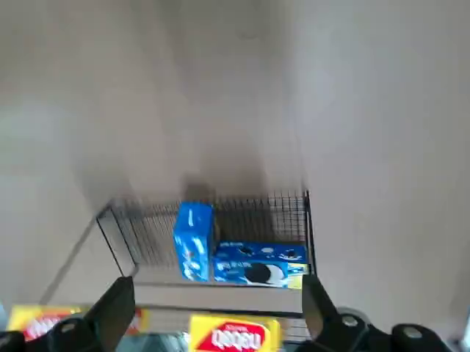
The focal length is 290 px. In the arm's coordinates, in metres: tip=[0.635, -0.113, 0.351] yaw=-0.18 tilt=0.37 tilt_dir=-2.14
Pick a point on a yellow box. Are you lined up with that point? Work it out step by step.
Yellow box: pixel (236, 334)
Spot straight below the gripper: (261, 119)
Offset right in the picture ~ -0.004 m
Offset up in the picture ~ -0.155 m
Picture right, in the arm's axes = (cos(yaw), sin(yaw)) = (cos(-0.18), sin(-0.18)) = (0.984, -0.179)
Picture up, in the arm's axes = (-sin(yaw), cos(yaw)) = (0.179, 0.984)
Move = offset right * picture right + offset up * picture up = -0.004 * (0.984, -0.179) + (-0.155) * (0.179, 0.984) = (-0.032, -0.152) m
Target = tip + move = (0.635, -0.113) + (-0.032, -0.152) = (0.603, -0.265) m
Distance to move = sqrt((-0.032)**2 + (-0.152)**2) = 0.155 m
Lined up (within 0.02 m)? 0.155 >= 0.02, so no
